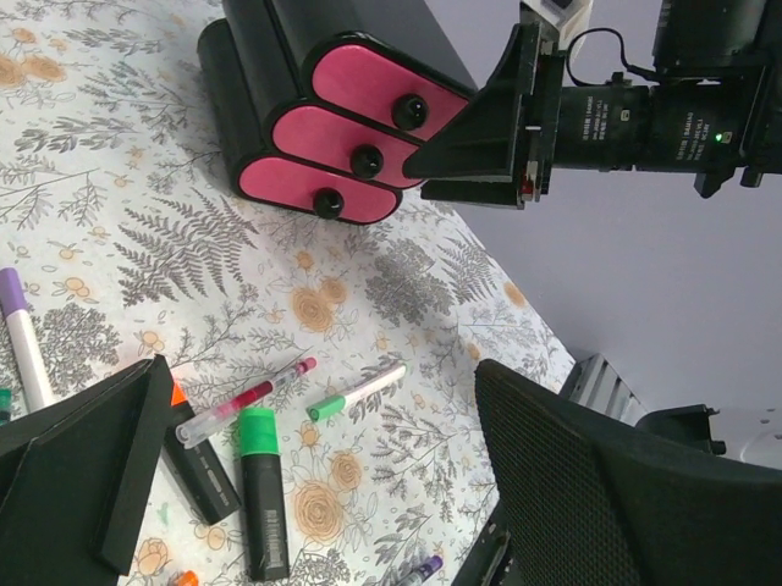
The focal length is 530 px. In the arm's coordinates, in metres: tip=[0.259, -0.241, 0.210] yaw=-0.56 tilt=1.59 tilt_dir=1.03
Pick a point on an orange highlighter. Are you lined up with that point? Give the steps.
Orange highlighter: pixel (197, 469)
Where the gripper would land if it went straight down: (109, 542)
Offset right in the picture ≈ 0.035 m
Offset up in the picture ≈ 0.043 m
Picture right, in the arm's axes = (cos(yaw), sin(yaw)) = (cos(-0.56), sin(-0.56)) = (0.847, -0.531)
Picture up, in the arm's axes = (-sin(yaw), cos(yaw)) = (0.531, 0.847)
Move = offset right × picture right + offset up × picture up = 0.035 × (0.847, -0.531) + 0.043 × (0.531, 0.847) = (0.052, 0.018) m
Goal = tip + move = (0.259, -0.241) + (0.052, 0.018) = (0.311, -0.223) m
Length of the move = √(0.052² + 0.018²) = 0.055 m
Lined up (within 0.02 m)? 0.055 ≥ 0.02, so no
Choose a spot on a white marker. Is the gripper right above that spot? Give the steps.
White marker: pixel (38, 393)
Where the gripper would land if it went straight down: (109, 542)
Offset right in the picture ≈ -0.060 m
Offset up in the picture ≈ 0.064 m
Picture right, in the arm's axes = (cos(yaw), sin(yaw)) = (cos(-0.56), sin(-0.56)) = (0.847, -0.531)
Picture up, in the arm's axes = (-sin(yaw), cos(yaw)) = (0.531, 0.847)
Move = offset right × picture right + offset up × picture up = -0.060 × (0.847, -0.531) + 0.064 × (0.531, 0.847) = (-0.017, 0.086) m
Goal = tip + move = (0.259, -0.241) + (-0.017, 0.086) = (0.242, -0.155) m
Length of the move = √((-0.017)² + 0.086²) = 0.088 m
Lined up (within 0.02 m)? 0.088 ≥ 0.02, so no
